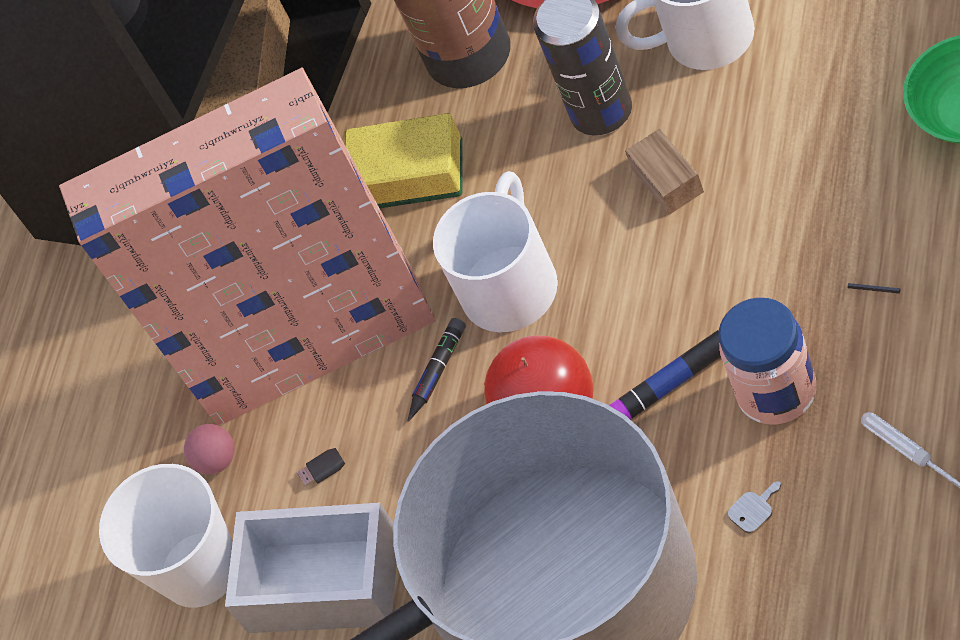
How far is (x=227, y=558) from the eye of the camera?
183.2 cm

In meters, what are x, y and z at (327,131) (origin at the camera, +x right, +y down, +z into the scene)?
(-0.108, -0.133, 1.707)

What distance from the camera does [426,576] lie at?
69.44 inches

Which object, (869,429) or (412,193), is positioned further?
(412,193)

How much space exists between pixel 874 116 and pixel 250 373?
0.535 metres

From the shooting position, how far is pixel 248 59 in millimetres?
2036

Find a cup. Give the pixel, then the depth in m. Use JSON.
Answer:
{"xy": [167, 533], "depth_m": 1.873}

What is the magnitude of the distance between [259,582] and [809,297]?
474 millimetres

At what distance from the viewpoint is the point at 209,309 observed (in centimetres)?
181.5

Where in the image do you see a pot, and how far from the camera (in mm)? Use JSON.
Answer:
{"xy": [541, 529], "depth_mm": 1808}

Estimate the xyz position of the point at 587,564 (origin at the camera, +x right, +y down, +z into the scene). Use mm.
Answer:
(79, 181, 1783)

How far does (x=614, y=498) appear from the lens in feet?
5.923

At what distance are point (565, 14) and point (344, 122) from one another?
0.263m

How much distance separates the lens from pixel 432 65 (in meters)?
2.030

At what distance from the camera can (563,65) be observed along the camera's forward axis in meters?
1.898

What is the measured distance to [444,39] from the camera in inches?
78.22

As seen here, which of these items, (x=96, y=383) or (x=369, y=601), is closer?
(x=369, y=601)

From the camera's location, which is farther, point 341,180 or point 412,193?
point 412,193

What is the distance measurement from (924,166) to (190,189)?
0.582 metres
